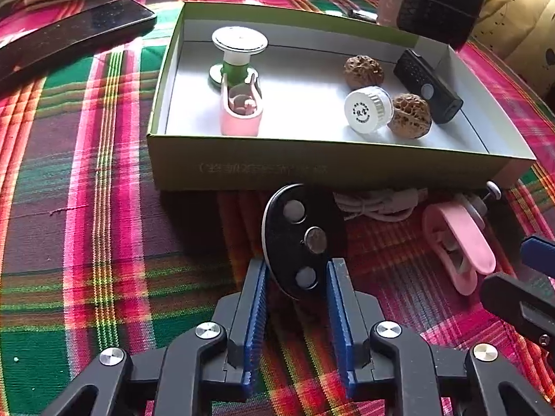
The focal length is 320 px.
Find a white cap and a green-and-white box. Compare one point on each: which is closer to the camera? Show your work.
White cap: pixel (365, 109), depth ≈ 18.3 cm
Green-and-white box: pixel (326, 166), depth ≈ 14.5 cm
Comparison: 14.5 < 18.3
Closer to the camera: green-and-white box
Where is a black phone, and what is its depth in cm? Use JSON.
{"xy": [67, 41], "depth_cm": 18.5}
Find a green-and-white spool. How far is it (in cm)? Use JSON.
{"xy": [239, 53], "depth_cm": 17.1}
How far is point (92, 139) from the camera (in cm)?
15.2
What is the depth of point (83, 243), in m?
0.118
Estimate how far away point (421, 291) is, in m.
0.141
